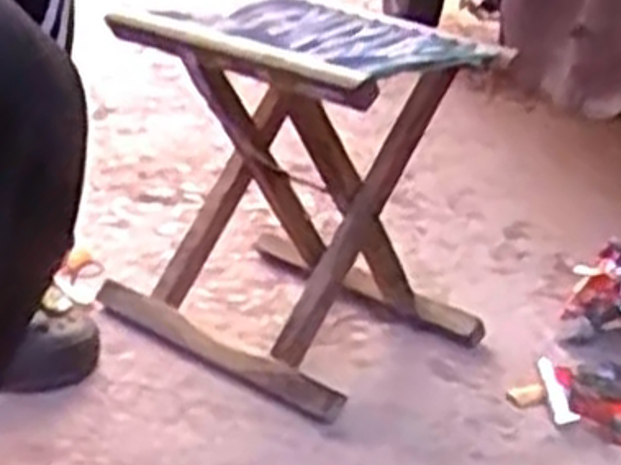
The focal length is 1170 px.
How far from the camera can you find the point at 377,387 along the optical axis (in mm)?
1097

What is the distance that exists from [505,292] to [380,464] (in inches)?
18.03

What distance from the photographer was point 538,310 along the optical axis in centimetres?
128.9

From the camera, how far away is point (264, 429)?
3.322 ft

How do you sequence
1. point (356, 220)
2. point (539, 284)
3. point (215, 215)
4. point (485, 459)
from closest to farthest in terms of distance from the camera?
point (485, 459) < point (356, 220) < point (215, 215) < point (539, 284)

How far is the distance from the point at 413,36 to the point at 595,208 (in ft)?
2.377

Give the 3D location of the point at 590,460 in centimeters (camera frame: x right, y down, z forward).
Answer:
(24.4, 19.9, 100.2)

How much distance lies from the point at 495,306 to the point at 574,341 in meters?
0.131

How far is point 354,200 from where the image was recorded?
42.50 inches

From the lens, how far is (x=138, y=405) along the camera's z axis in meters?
1.040

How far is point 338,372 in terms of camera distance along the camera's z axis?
1.126 meters

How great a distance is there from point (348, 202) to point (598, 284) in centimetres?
32.4

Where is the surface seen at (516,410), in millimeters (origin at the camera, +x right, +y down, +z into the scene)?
(190, 164, 1061)

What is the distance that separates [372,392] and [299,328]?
9.1cm

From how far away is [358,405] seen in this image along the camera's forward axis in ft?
3.492

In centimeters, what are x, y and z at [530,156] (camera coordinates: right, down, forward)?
(35.9, -12.5, 189.0)

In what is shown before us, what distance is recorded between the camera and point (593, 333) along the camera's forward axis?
1.223 meters

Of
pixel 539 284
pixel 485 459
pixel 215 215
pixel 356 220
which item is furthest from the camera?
pixel 539 284

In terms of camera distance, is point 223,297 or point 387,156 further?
point 223,297

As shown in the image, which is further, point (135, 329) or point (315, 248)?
point (315, 248)

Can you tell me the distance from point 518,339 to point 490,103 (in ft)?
2.948

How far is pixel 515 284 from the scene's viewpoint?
54.69 inches

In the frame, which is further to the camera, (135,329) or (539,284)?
(539,284)
